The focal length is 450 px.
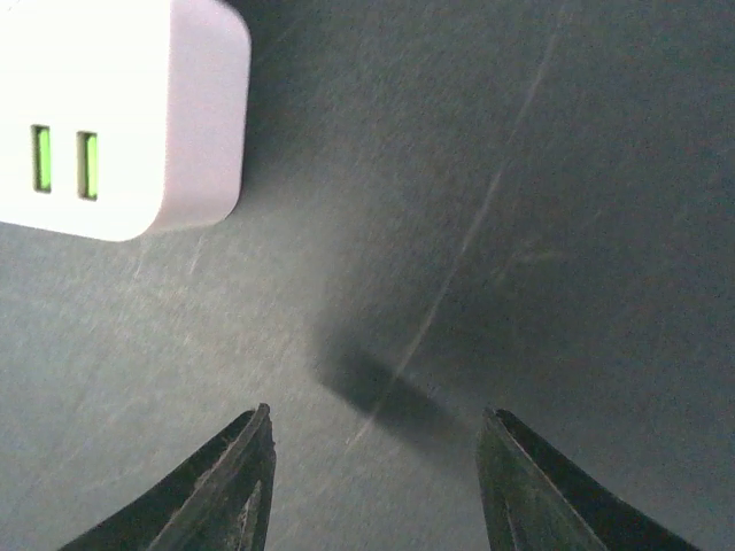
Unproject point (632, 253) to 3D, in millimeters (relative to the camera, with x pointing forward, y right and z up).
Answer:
(94, 57, 5)

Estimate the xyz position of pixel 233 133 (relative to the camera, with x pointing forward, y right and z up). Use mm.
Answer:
(97, -28, 31)

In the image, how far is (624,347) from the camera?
0.324 feet

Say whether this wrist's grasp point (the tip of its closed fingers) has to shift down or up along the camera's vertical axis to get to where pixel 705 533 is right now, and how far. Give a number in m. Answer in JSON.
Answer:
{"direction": "down", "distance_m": 0.027}

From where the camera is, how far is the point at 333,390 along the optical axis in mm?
113

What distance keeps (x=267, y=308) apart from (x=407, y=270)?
3.6 centimetres

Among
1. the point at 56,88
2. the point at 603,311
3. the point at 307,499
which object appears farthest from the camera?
the point at 307,499

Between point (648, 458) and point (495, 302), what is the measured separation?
5.2cm

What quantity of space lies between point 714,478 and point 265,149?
12.7 centimetres

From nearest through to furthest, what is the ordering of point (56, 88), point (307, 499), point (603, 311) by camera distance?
point (56, 88) < point (603, 311) < point (307, 499)

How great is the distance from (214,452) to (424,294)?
5.5cm

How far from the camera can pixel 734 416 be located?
9.8cm

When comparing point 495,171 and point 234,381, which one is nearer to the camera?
point 495,171

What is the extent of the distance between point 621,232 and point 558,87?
3.3 cm

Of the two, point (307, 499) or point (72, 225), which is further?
point (307, 499)

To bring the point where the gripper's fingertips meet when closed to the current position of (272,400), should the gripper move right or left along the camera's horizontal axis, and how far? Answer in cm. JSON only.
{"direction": "left", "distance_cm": 2.6}

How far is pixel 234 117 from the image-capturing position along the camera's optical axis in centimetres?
9.6

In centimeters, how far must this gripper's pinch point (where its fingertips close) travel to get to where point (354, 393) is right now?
1.8

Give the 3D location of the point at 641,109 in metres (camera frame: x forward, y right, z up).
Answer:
(0.088, 0.055, 0.033)

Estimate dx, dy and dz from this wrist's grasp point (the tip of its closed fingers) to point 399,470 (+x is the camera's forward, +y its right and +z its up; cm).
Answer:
(2.0, 0.7, -1.6)

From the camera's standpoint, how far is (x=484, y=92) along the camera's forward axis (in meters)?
0.092

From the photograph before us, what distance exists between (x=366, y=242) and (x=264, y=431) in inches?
1.81

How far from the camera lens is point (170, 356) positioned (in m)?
0.119

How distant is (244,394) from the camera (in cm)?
11.8

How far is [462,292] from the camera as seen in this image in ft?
0.335

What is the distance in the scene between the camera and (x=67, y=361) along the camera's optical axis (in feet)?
0.412

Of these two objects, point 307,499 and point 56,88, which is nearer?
point 56,88
